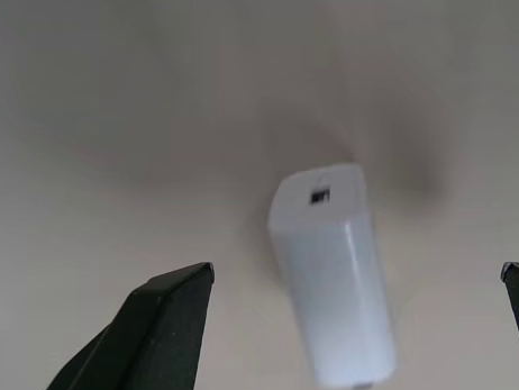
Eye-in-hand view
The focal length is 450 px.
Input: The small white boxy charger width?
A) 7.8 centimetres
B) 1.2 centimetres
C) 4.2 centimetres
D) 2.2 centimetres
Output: D
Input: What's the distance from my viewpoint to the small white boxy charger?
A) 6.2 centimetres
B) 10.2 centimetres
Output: B
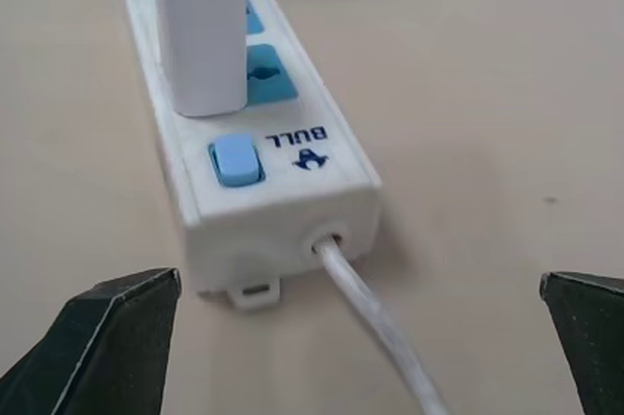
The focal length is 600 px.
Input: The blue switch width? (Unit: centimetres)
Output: 1.2 centimetres
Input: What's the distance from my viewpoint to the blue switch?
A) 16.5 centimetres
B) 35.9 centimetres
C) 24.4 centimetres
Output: A
